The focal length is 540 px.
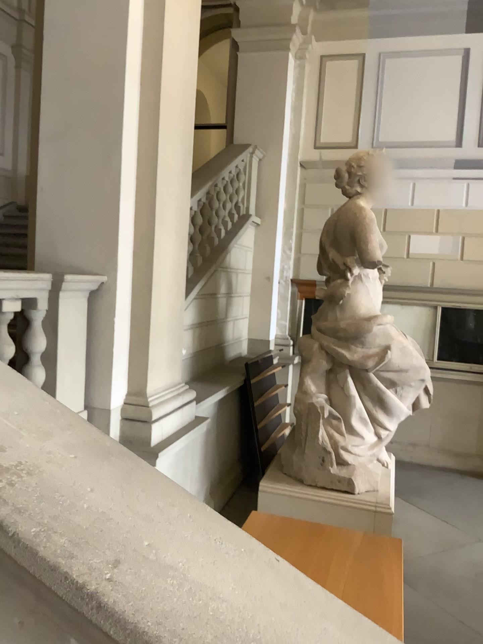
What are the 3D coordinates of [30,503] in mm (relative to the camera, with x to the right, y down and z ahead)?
(-247, 221, 634)

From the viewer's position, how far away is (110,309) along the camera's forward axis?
329cm

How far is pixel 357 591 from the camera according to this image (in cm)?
226

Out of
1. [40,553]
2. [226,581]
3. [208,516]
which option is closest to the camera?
[40,553]

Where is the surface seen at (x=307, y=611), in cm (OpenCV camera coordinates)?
(9, 38, 70)

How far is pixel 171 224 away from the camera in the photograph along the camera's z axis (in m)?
3.60

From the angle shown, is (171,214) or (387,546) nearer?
(387,546)

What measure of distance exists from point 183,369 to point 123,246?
115cm

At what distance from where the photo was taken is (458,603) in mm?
4121

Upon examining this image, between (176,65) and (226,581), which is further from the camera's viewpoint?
(176,65)

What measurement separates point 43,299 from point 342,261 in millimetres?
2927

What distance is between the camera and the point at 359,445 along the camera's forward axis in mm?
4879

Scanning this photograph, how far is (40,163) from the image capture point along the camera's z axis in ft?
10.8

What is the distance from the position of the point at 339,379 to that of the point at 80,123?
10.0 feet

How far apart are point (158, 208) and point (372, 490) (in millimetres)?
3138

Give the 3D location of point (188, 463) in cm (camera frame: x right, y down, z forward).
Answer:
(-37, 105, 382)

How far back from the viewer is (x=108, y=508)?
69 centimetres

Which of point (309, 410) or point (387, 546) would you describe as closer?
point (387, 546)

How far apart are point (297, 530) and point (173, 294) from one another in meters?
1.74

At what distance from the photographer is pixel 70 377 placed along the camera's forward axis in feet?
10.0

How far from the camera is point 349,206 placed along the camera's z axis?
195 inches

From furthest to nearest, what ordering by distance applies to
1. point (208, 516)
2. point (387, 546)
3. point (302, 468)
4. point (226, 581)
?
point (302, 468) → point (387, 546) → point (208, 516) → point (226, 581)

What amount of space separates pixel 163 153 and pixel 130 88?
18.0 inches
